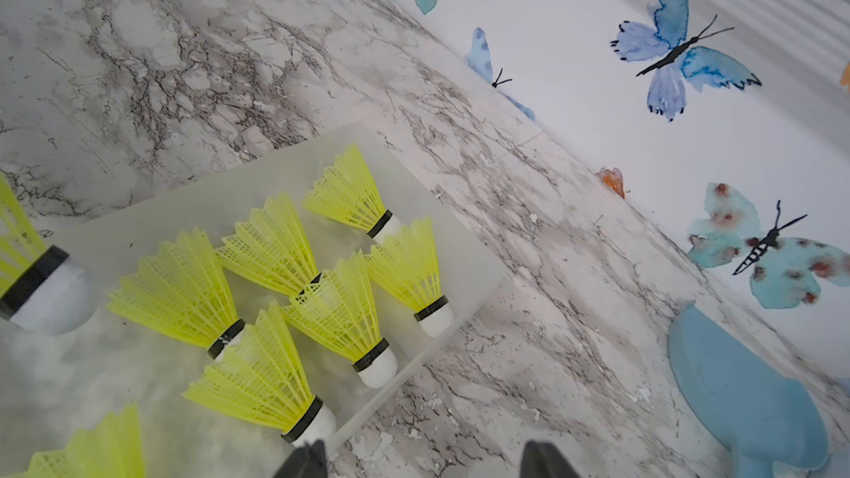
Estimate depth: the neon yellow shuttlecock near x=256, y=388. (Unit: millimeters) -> 204 millimetres.
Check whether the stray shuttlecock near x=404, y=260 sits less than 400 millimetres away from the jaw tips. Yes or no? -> Yes.
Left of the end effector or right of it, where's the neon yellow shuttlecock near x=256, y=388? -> Left.
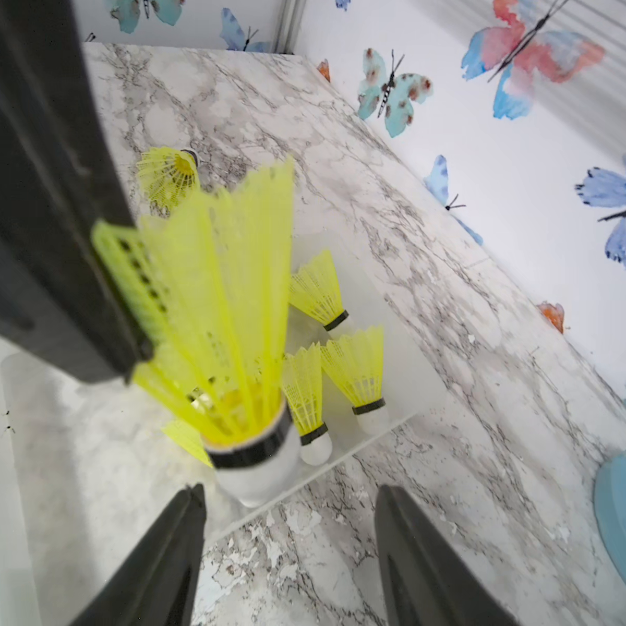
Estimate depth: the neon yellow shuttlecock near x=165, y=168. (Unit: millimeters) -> 353 millimetres.
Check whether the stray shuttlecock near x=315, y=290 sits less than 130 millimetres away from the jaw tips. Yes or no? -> No.
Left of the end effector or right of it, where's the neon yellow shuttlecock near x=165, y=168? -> Left.
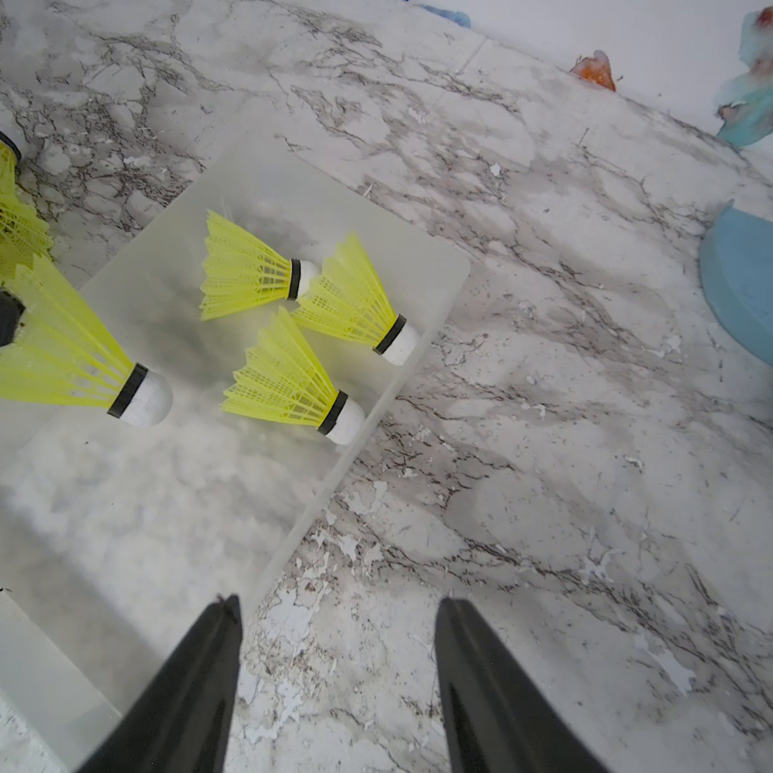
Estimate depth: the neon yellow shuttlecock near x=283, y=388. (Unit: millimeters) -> 231 millimetres.
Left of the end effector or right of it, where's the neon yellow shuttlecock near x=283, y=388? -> Left.
